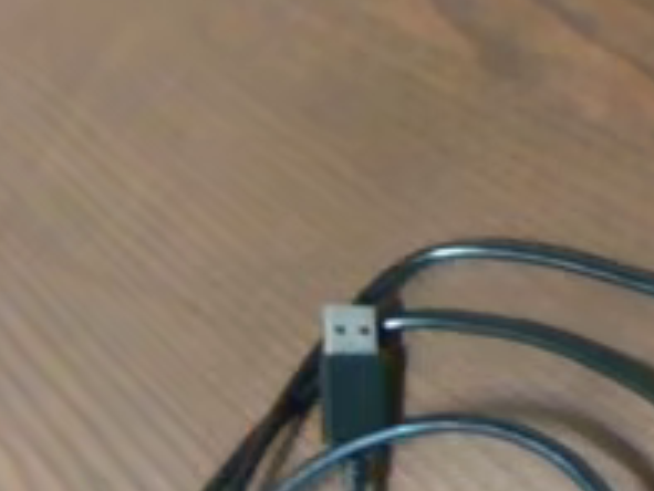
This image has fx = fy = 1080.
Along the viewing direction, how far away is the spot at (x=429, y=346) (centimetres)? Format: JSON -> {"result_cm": 26.4}
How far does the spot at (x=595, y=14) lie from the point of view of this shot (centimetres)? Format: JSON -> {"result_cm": 27.3}
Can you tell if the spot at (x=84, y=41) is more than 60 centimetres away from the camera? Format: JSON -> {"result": false}
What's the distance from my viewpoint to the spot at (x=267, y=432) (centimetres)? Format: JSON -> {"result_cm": 28.1}
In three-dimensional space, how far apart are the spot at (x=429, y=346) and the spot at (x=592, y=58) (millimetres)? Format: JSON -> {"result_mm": 84}
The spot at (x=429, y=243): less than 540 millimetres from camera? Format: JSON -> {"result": true}
